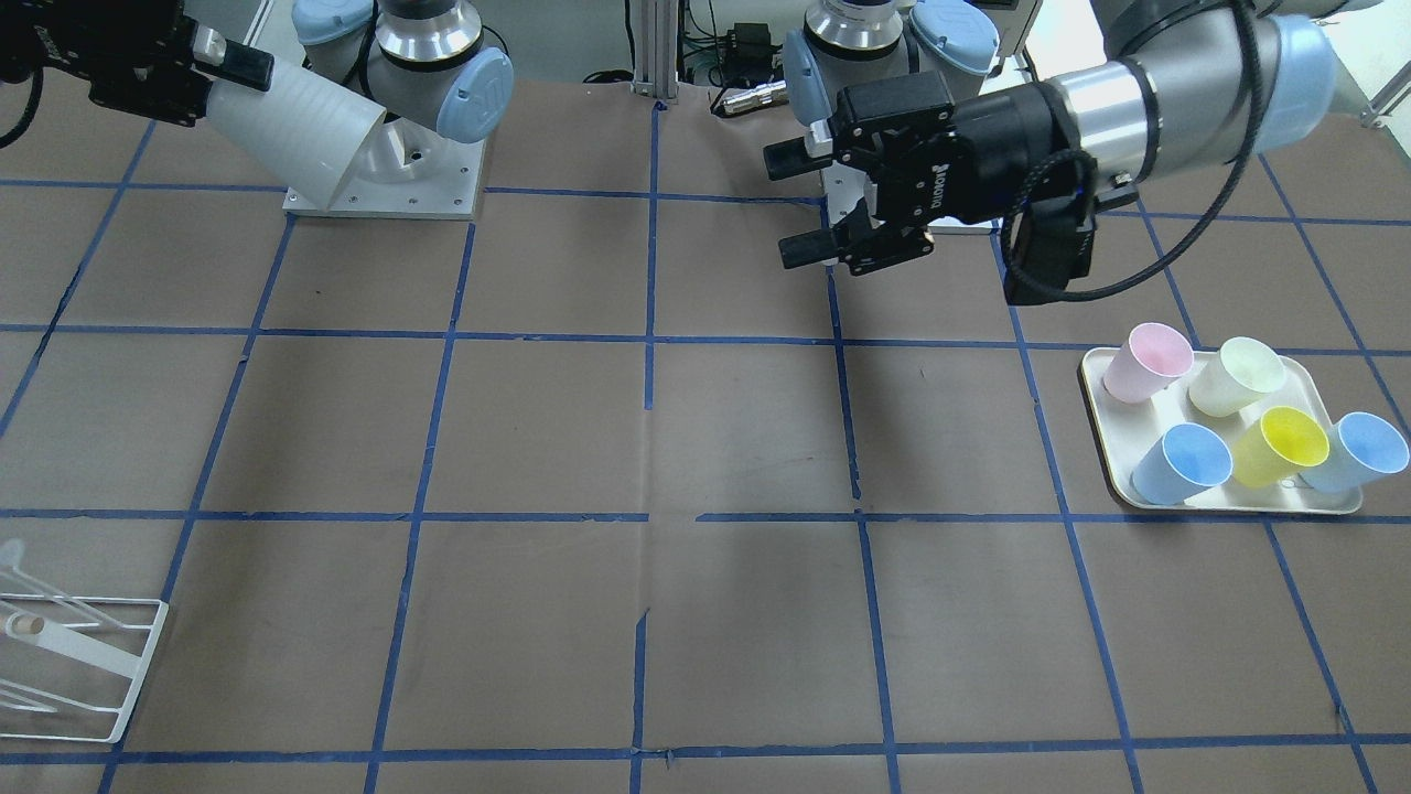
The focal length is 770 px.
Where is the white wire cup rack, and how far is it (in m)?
(44, 635), 0.626 m
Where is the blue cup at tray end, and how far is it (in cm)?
(1364, 446), 87.9 cm
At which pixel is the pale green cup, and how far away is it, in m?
(1245, 369), 0.931 m
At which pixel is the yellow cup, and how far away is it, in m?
(1284, 440), 0.884 m
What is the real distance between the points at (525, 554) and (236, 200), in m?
0.668
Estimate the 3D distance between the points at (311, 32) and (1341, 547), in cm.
131.8
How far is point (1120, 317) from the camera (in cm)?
101.7
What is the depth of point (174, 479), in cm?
84.5
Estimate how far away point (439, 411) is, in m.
0.906
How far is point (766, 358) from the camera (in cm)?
96.3
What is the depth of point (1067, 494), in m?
0.888
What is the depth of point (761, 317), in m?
0.995
